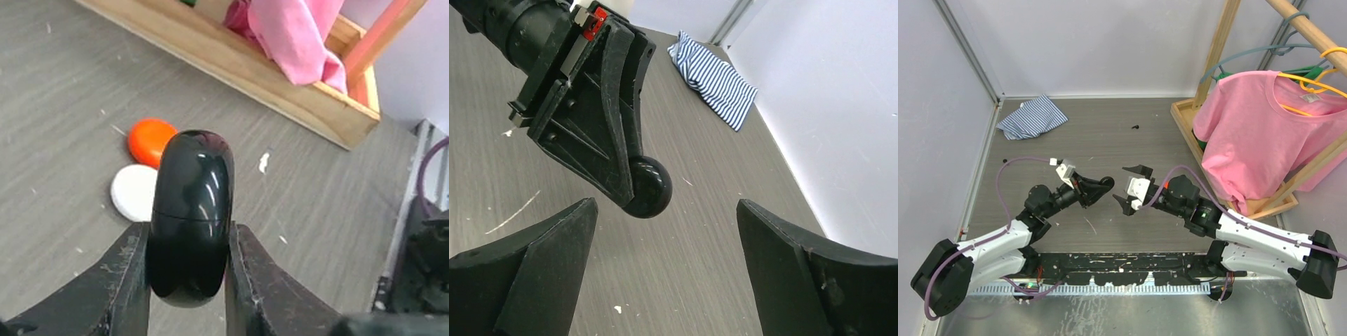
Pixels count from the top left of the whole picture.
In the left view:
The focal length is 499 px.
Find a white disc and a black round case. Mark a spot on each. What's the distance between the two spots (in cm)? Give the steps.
White disc: at (132, 192), depth ≈ 37.1 cm
Black round case: at (190, 213), depth ≈ 11.8 cm
Offset across the image ≈ 4.3 cm
Depth offset = 37.1 - 11.8 = 25.3 cm
Straight-line distance = sqrt(offset across the image^2 + depth offset^2) = sqrt(4.3^2 + 25.3^2) = 25.7 cm
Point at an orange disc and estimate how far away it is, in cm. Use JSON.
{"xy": [153, 138], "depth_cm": 41.3}
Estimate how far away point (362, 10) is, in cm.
71.0
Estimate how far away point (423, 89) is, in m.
0.733
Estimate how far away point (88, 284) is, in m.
0.095
